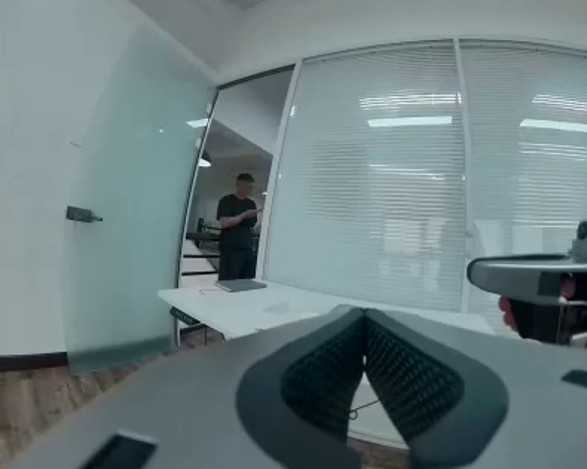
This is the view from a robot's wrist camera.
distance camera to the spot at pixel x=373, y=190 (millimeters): 1043
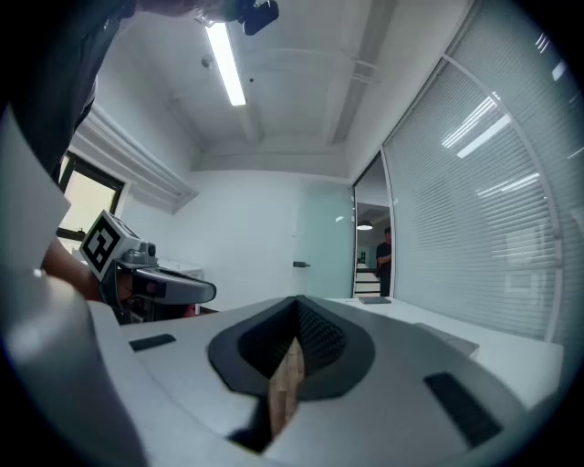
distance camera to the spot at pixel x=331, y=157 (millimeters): 2378
